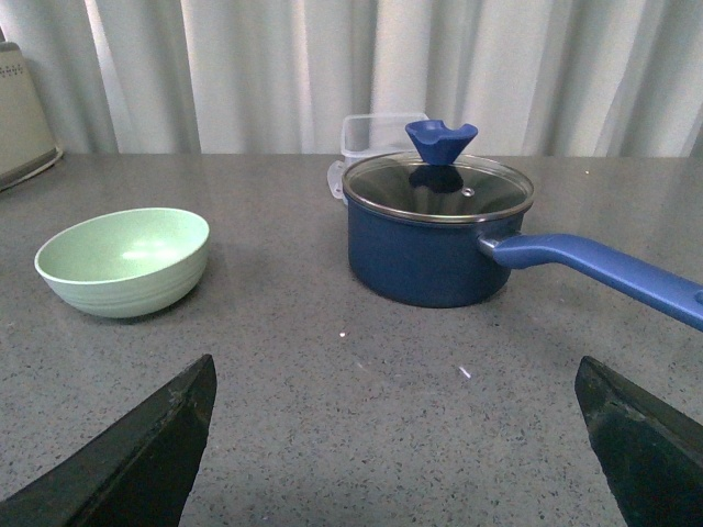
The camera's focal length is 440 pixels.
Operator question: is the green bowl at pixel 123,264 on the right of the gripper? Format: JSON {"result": false}
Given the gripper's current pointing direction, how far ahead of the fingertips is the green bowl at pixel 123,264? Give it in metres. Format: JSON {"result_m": 0.287}
